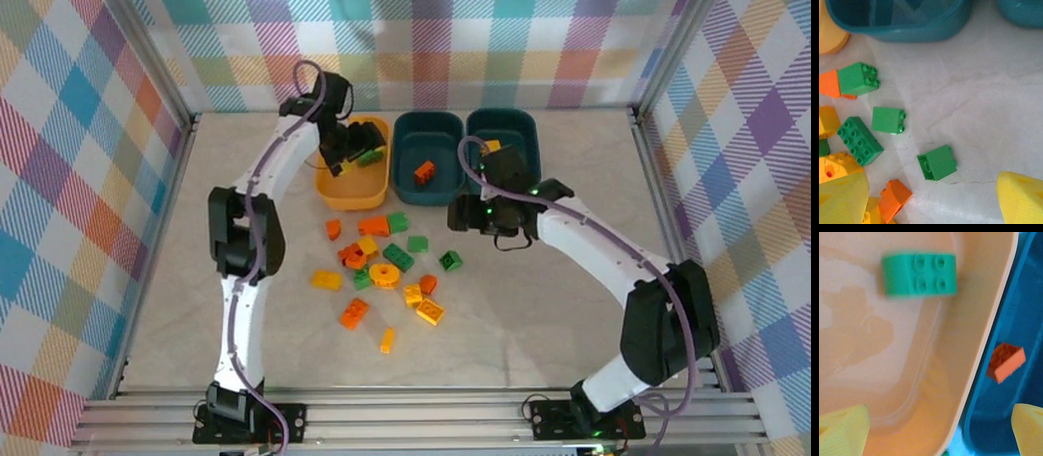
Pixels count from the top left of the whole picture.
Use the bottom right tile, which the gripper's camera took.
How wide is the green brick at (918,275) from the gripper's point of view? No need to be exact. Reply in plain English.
0.03 meters, roughly.

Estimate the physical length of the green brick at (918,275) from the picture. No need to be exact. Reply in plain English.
I'd say 0.06 meters.

